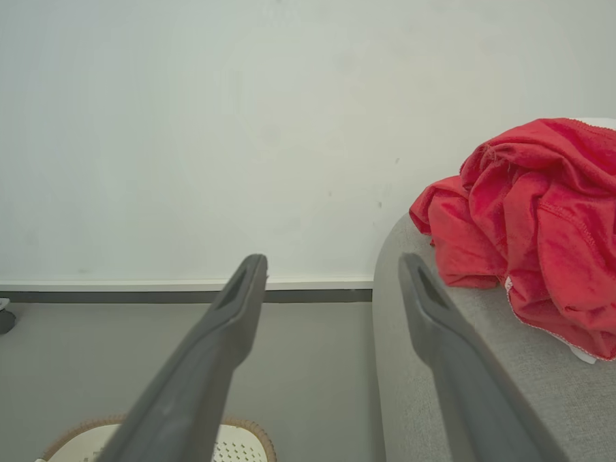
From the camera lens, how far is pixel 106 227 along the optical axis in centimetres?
74.1

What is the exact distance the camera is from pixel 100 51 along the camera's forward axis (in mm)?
571

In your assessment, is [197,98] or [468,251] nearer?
[468,251]

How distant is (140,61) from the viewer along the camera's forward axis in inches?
22.45

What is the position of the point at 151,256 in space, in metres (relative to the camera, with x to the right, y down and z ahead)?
(-0.343, 0.058, 0.762)

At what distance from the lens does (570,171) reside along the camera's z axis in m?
0.21

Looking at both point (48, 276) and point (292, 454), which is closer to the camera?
point (292, 454)

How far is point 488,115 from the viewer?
526 mm

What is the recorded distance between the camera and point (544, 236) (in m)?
0.20

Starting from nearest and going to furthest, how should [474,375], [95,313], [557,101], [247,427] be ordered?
[474,375], [247,427], [557,101], [95,313]

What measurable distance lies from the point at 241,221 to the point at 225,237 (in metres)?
0.06

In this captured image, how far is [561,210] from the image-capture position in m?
0.20

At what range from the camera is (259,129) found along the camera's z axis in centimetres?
59.6

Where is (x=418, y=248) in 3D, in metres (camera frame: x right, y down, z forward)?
(0.133, 0.021, 0.388)

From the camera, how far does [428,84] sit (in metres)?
0.52

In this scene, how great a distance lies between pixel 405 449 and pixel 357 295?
47.3 centimetres

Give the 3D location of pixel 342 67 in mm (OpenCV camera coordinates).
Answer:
(55, -255, 529)

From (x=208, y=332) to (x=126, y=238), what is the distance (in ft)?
2.49

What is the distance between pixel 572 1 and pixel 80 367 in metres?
1.07

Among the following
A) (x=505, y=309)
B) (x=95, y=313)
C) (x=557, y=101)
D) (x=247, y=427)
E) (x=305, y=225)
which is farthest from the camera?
(x=95, y=313)

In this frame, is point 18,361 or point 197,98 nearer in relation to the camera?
point 197,98

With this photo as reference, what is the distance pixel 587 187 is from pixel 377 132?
0.39m

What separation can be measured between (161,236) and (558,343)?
71.6cm
